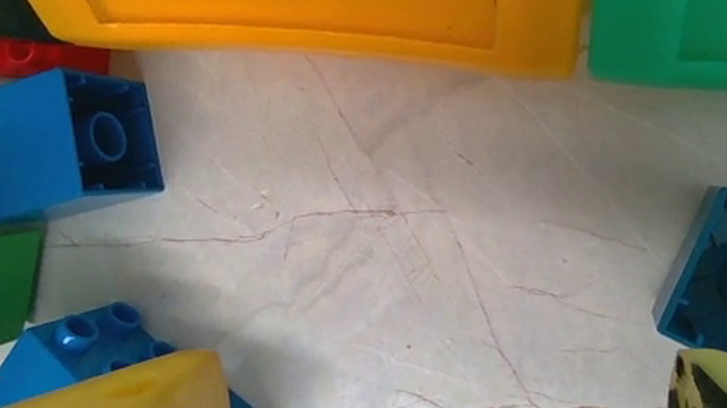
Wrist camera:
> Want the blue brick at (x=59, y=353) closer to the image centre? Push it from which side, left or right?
left
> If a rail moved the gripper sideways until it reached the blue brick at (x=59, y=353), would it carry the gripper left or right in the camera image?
left
